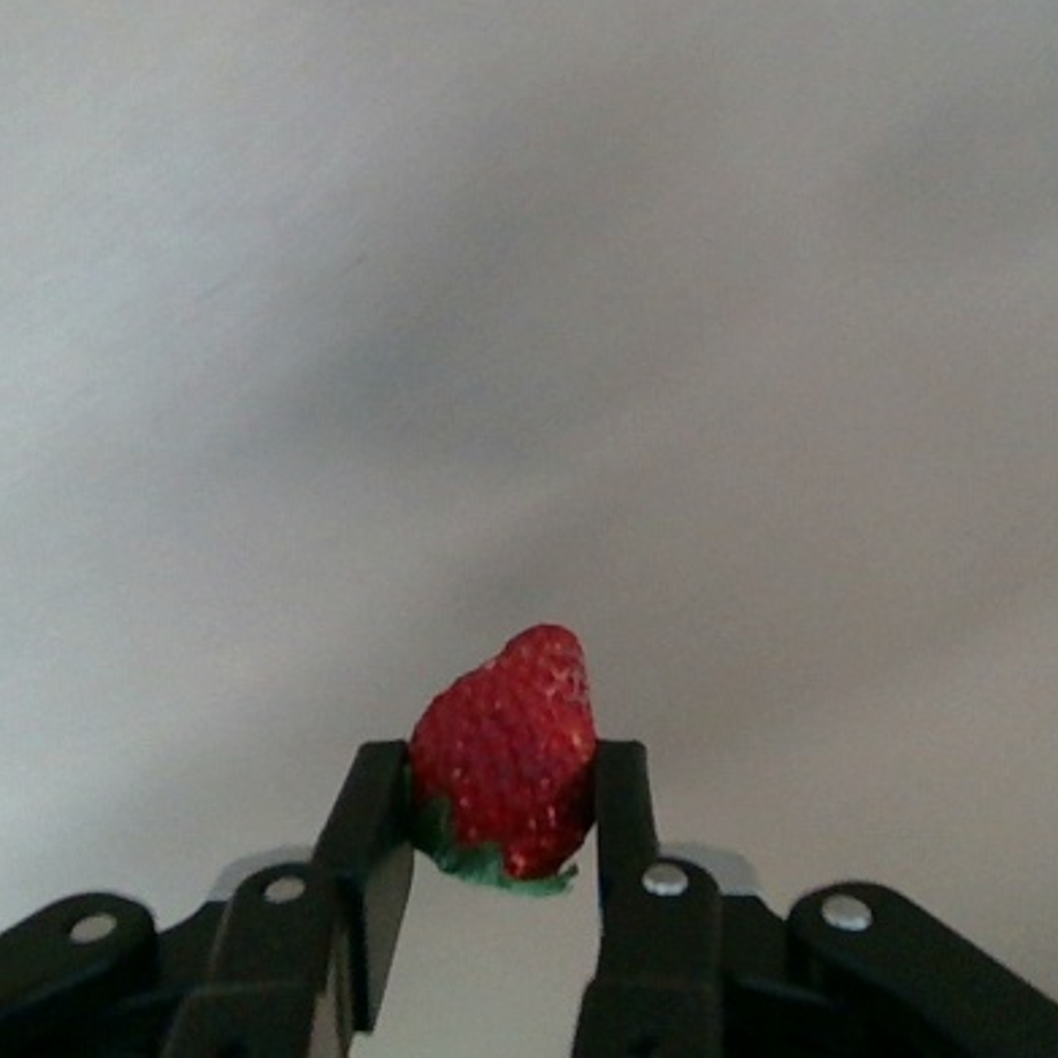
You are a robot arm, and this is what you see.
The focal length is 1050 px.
[request] Would a 4.2 centimeters slot accommodate the red strawberry widthwise?
[reply] yes
[request] At what distance from the camera does the red strawberry appear (centimetres)?
[reply] 15.0
